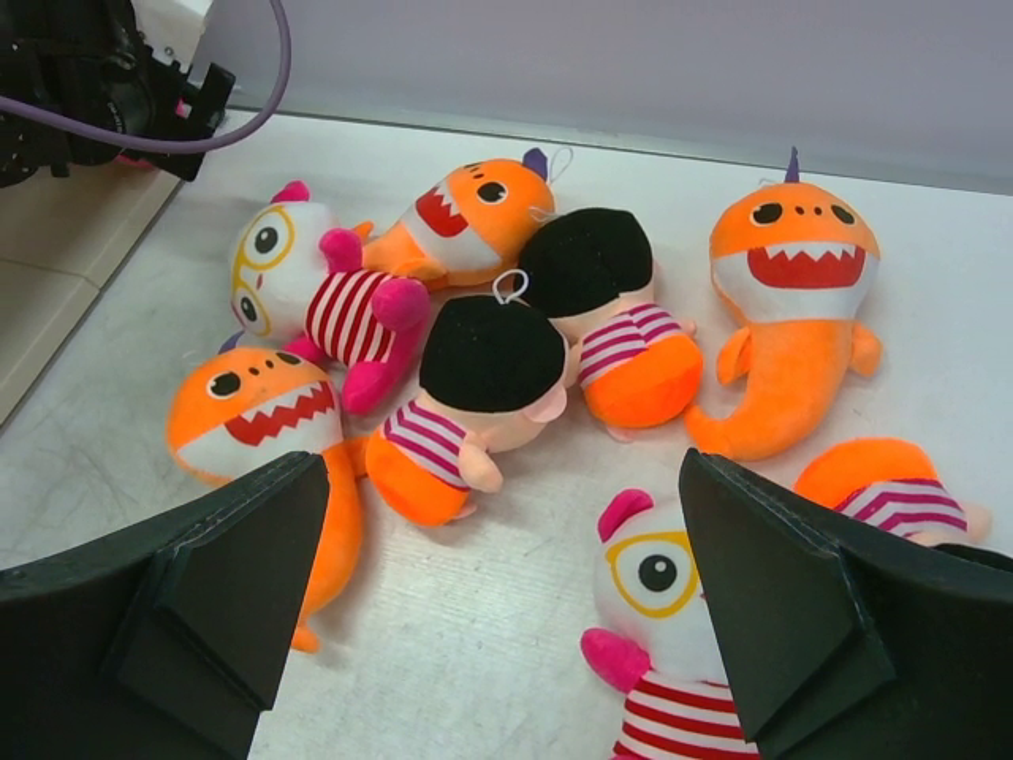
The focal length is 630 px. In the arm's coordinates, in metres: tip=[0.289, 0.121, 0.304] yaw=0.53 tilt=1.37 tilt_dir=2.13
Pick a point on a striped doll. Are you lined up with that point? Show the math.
Striped doll: at (589, 262)
Where the gripper would land if it went straight down: (572, 624)
Gap right in the picture ~ 0.031 m
Gap up in the picture ~ 0.235 m
Picture right, in the arm's axes = (cos(yaw), sin(yaw)) = (cos(0.53), sin(0.53)) = (0.863, 0.506)
Picture up, in the arm's axes = (-sin(yaw), cos(yaw)) = (-0.506, 0.863)
Move = gap right * picture right + gap up * picture up = 0.031 * (0.863, 0.506) + 0.235 * (-0.506, 0.863) = (-0.092, 0.218) m
New position = tip + move = (0.289, 0.121) + (-0.092, 0.218) = (0.197, 0.339) m
Length of the move = sqrt((-0.092)**2 + 0.218**2) = 0.237 m
Lined up (within 0.02 m)? 0.237 >= 0.02, so no
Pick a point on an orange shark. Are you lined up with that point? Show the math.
Orange shark: at (793, 252)
Where the gripper would land if it went straight down: (572, 624)
Gap right in the picture ~ 0.170 m
Gap up in the picture ~ 0.225 m
Picture right, in the arm's axes = (cos(yaw), sin(yaw)) = (cos(0.53), sin(0.53)) = (0.863, 0.506)
Picture up, in the arm's axes = (-sin(yaw), cos(yaw)) = (-0.506, 0.863)
Move = gap right * picture right + gap up * picture up = 0.170 * (0.863, 0.506) + 0.225 * (-0.506, 0.863) = (0.033, 0.280) m
New position = tip + move = (0.289, 0.121) + (0.033, 0.280) = (0.322, 0.401) m
Length of the move = sqrt(0.033**2 + 0.280**2) = 0.282 m
Lined up (within 0.02 m)? 0.282 >= 0.02, so no
